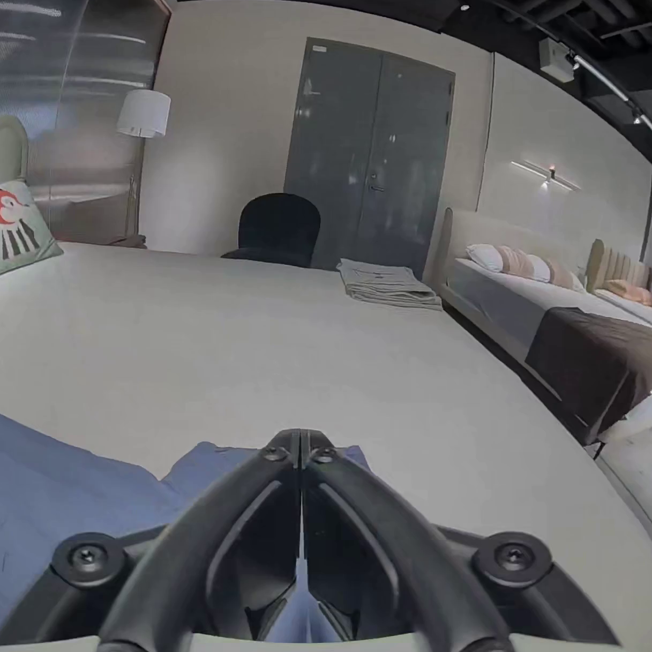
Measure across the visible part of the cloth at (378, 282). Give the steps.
True size: about 29.8 cm
Opposite edges: (342, 278), (432, 290)
Apparent size = sqrt((432 - 342)^2 + (290 - 278)^2) = 91 px
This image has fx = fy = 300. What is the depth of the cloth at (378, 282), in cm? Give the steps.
Distance from the camera = focal length * true size / apparent size = 300 * 29.8 / 91 = 98.2 cm
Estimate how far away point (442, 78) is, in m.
2.195
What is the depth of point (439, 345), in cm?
65.9
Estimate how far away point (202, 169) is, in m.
2.388
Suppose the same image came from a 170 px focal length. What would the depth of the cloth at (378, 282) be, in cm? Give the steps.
Distance from the camera = focal length * true size / apparent size = 170 * 29.8 / 91 = 55.7 cm
